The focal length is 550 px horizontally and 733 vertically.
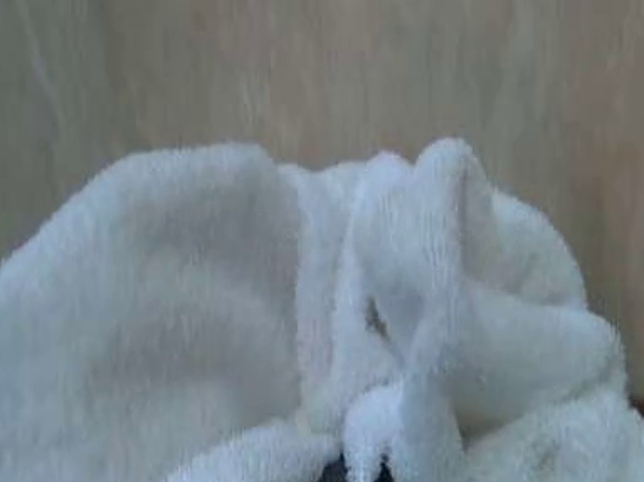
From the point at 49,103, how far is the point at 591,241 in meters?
0.27

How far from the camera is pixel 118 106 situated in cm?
26.5

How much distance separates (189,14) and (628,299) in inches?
9.16

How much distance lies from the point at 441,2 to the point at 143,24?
0.13 meters

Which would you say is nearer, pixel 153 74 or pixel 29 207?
pixel 153 74

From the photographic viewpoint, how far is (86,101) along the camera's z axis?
0.27 metres

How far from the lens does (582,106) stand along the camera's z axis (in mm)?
238

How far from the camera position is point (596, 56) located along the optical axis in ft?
0.76

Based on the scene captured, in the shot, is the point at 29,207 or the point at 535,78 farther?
the point at 29,207

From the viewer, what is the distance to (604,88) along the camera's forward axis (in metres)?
0.23

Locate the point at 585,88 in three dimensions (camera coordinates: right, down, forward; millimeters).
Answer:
(113, -49, 235)

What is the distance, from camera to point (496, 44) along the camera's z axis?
233 mm

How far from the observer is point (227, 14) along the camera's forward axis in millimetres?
243

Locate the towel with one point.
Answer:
(395, 377)

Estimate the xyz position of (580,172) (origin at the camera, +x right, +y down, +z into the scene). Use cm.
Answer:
(11.8, -2.3, 24.7)

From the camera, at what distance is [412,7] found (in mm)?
233

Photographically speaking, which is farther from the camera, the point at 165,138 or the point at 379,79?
the point at 165,138
